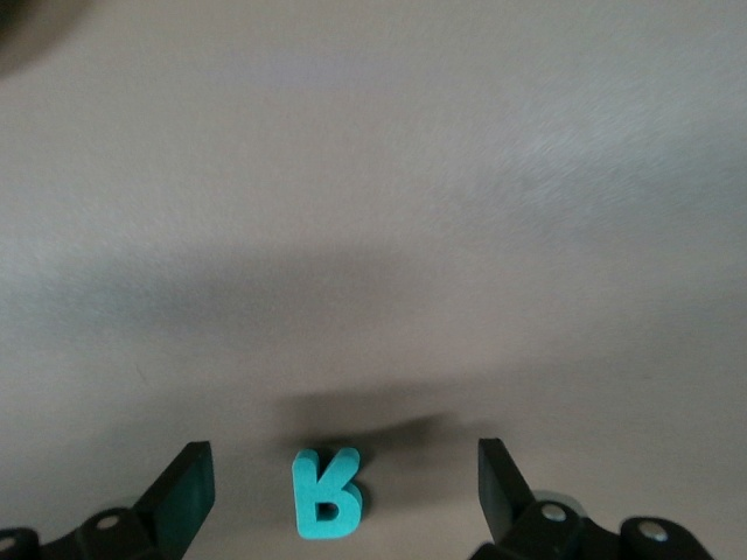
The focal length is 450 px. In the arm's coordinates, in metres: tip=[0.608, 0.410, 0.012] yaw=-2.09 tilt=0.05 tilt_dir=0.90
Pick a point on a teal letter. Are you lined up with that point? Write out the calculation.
Teal letter: at (328, 498)
Spot straight below the gripper: (350, 430)
Offset right in the picture ≈ -0.008 m
Offset up in the picture ≈ -0.024 m
Picture right, in the arm's axes = (cos(yaw), sin(yaw)) = (cos(-2.09), sin(-2.09)) = (-0.496, -0.868)
Picture up, in the arm's axes = (-sin(yaw), cos(yaw)) = (0.868, -0.496)
Move = offset right × picture right + offset up × picture up = -0.008 × (-0.496, -0.868) + (-0.024) × (0.868, -0.496) = (-0.017, 0.019) m
Target = tip + move = (0.608, 0.410) + (-0.017, 0.019) = (0.591, 0.429) m
Length of the move = √((-0.017)² + 0.019²) = 0.025 m
Lined up (within 0.02 m)? 0.025 ≥ 0.02, so no
